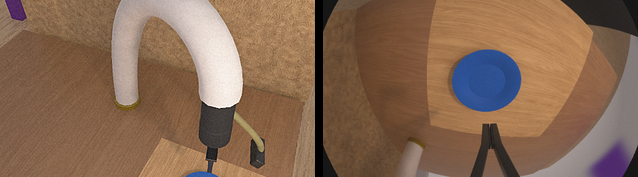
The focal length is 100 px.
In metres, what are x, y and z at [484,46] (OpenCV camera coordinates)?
(0.007, -0.078, 0.185)

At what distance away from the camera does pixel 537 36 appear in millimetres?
172

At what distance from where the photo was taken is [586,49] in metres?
0.171

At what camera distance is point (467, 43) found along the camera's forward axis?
18.2cm

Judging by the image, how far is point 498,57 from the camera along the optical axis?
183 mm

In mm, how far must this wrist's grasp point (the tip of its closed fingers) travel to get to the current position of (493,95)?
132

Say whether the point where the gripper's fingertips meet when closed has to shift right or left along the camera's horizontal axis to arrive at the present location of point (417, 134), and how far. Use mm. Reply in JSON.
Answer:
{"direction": "left", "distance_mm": 254}

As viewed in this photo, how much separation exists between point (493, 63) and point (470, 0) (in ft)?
0.431

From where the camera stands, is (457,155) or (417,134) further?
(457,155)

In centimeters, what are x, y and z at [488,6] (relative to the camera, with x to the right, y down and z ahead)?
(1.4, -14.7, 14.6)

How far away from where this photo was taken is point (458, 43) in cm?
18.1

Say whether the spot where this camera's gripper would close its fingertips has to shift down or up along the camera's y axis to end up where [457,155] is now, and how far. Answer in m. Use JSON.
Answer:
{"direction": "down", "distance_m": 0.273}

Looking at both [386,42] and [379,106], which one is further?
[379,106]

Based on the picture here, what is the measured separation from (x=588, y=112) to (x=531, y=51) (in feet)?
1.653

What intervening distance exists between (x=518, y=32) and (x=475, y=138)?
329mm

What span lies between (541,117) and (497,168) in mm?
482

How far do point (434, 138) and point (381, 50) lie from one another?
0.341 metres

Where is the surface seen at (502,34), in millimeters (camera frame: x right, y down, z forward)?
(40, -100, 173)

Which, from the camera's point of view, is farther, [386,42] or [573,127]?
[573,127]

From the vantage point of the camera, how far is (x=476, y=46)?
184 mm

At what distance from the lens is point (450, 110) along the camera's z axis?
0.260 metres

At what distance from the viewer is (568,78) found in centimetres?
21.8

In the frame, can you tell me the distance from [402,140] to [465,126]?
0.378m

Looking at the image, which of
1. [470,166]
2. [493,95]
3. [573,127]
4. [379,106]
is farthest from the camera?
[470,166]

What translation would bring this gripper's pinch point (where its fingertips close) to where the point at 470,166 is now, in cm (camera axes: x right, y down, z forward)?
(-7.0, 40.3, 37.3)

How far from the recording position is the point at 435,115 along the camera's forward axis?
0.270 m

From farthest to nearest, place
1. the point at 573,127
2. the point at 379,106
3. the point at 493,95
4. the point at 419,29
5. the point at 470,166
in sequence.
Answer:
1. the point at 470,166
2. the point at 573,127
3. the point at 379,106
4. the point at 493,95
5. the point at 419,29
